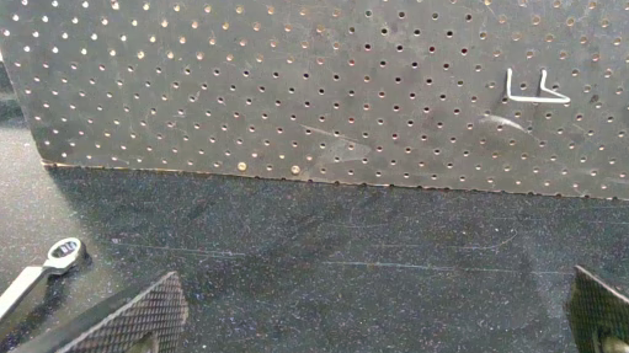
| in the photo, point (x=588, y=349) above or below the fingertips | Below. |
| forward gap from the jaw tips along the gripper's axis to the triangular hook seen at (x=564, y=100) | 0.228 m. |
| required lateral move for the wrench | Left. |
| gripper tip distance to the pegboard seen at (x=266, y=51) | 0.275 m. |
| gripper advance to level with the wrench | 0.149 m. |
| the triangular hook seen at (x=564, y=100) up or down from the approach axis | Down. |
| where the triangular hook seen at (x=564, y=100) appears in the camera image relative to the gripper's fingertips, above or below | Above. |
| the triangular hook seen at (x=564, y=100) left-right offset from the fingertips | 0.138 m right. |
